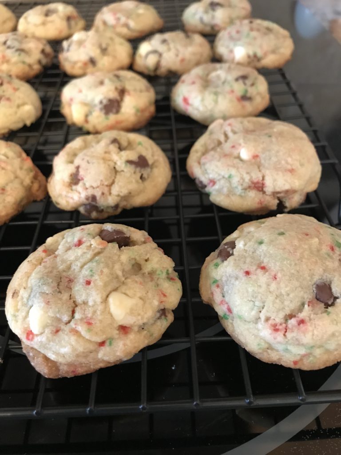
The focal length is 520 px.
Q1. What's the range from the camera to point <88, 346>?
A1. Roughly 15.8cm from the viewpoint.

Q2. How far do you reckon the cookie at <91, 299> is from the white chocolate chip at <121, 304>?
A2. roughly 1.0cm

Q3. How distant is point <288, 255> from the dark chocolate chip at <115, 237>?
A3. ~5.8cm

Q4. From point <88, 346>, how far is point <262, 329>?
A4. Best guess: 5.4cm.

Q5. How far back from the lens is the cookie at <91, 299>?
A5. 16.2cm.

Q6. Please report the distance between the lens and the white chocolate chip at <121, 304>.
A6. It's about 16.1cm away.

